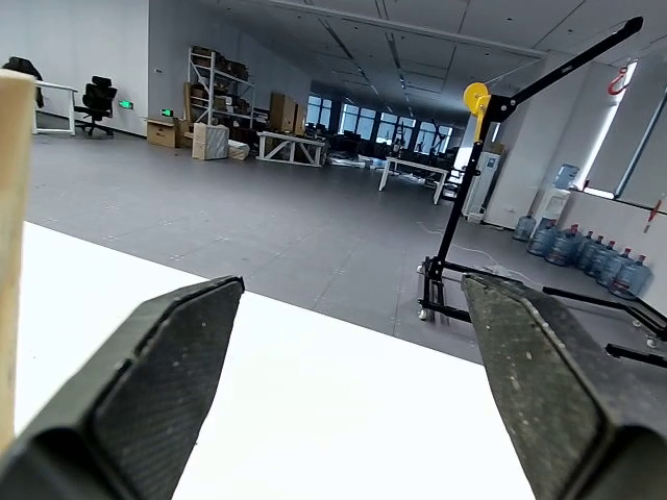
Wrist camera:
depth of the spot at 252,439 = 27 centimeters
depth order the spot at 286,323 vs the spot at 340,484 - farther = the spot at 286,323
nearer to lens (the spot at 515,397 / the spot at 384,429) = the spot at 515,397
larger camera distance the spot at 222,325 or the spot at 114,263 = the spot at 114,263
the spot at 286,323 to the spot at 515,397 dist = 38 centimeters
